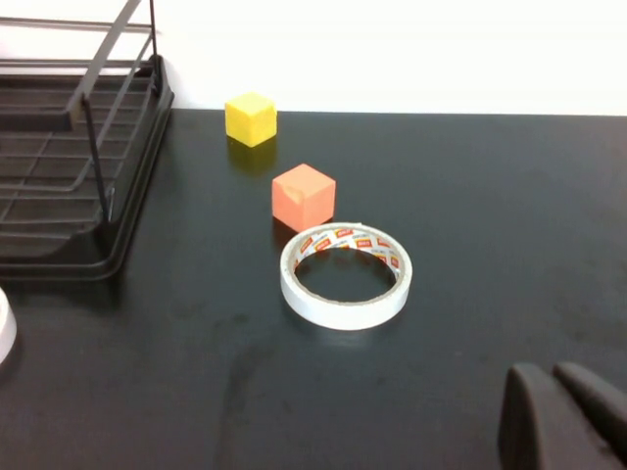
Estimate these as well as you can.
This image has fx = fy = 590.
Q1. Tell me the distance from the viewpoint to the spot at [86, 208]. A rough figure will do.
A1. About 0.47 meters.

Q2. closest to cam between the spot at [410, 247] and the spot at [610, 92]?
A2. The spot at [410, 247].

Q3. Where along the depth axis is the spot at [183, 456], counting from the camera? A rough figure will do.
A3. About 0.32 meters.

